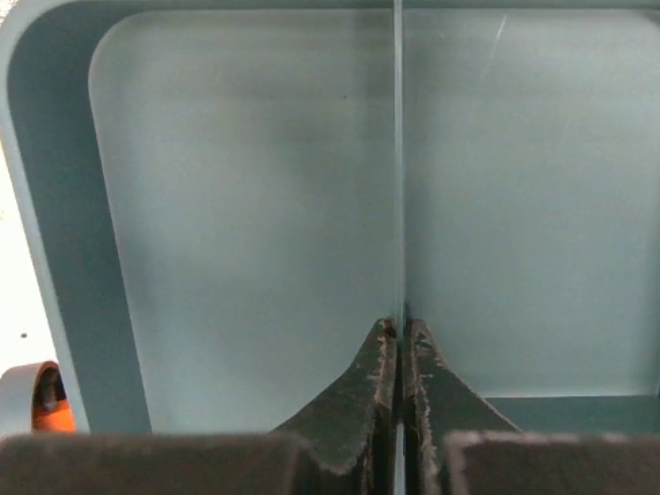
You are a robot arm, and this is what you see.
closer: the spot at (190, 373) or the spot at (505, 179): The spot at (505, 179)
distance from the spot at (190, 373) to the spot at (659, 349): 132 millimetres
distance camera to the spot at (236, 373): 168 millimetres
